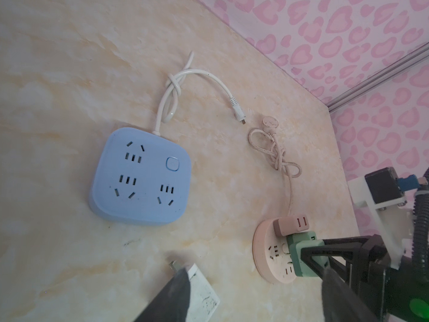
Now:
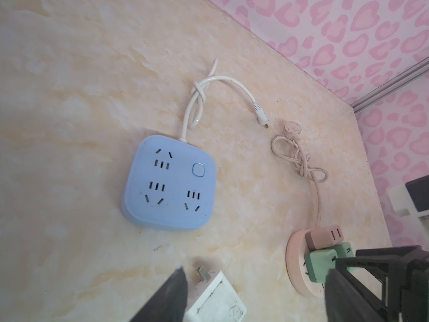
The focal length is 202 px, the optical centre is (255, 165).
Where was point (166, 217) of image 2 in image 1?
[138, 211]
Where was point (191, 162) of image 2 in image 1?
[165, 156]
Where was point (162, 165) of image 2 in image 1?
[133, 158]
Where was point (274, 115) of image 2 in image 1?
[251, 111]
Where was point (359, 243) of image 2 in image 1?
[329, 235]
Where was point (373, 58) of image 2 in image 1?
[346, 61]
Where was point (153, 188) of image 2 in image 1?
[124, 182]
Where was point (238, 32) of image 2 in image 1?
[216, 26]
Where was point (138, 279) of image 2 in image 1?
[108, 274]
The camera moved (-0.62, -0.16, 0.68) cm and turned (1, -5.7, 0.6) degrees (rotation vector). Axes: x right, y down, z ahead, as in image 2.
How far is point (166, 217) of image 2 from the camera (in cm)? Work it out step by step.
Same point in image 1: (138, 211)
Lens distortion: small
Without the rotation = (138, 211) rotated by (-1, 5.7, -0.6) degrees = (164, 213)
Parallax in y = 213 - 217 = -4 px, too small to triangulate
Depth ≈ 21.5 cm
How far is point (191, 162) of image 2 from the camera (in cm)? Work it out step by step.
Same point in image 1: (165, 156)
Lens distortion: small
Without the rotation = (165, 156) rotated by (-1, 5.7, -0.6) degrees = (188, 161)
Parallax in x = 188 - 191 = -3 px, too small to triangulate
Depth ≈ 25.4 cm
